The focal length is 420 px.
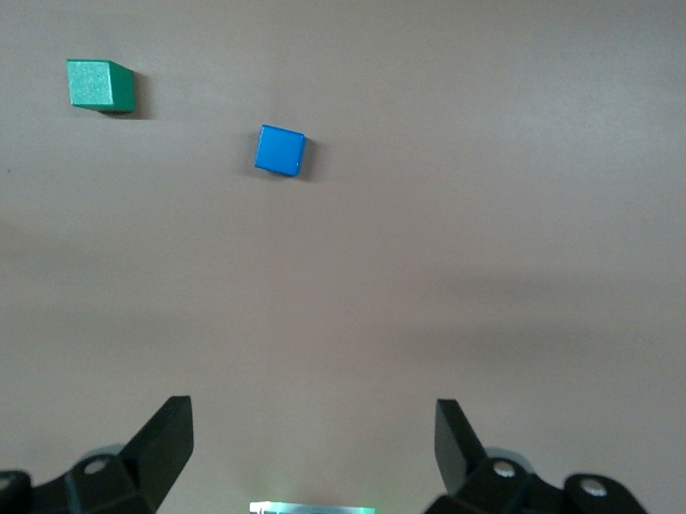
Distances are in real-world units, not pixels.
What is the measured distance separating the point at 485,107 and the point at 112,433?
0.690 metres

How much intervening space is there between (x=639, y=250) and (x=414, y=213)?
313 mm

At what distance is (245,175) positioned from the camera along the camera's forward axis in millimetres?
534

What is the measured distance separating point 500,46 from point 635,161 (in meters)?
0.232

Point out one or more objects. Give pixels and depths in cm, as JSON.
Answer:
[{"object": "green cube", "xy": [102, 85], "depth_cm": 46.4}, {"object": "blue cube", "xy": [280, 150], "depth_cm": 48.1}]

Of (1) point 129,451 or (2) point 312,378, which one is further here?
(2) point 312,378

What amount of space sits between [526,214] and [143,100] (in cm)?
51.3

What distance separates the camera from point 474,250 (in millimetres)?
556

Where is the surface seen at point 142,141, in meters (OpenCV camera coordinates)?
(-0.259, -0.149, 0.524)

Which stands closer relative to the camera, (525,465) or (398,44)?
(398,44)

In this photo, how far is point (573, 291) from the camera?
569 millimetres

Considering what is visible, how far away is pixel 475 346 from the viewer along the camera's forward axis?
0.583m

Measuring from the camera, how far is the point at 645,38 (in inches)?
19.87

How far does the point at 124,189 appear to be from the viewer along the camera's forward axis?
535 millimetres

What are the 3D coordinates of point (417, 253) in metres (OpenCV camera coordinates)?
(0.096, -0.007, 0.556)

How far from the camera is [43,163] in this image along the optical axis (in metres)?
0.528

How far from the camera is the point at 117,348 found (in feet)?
1.898

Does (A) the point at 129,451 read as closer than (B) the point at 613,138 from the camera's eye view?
Yes
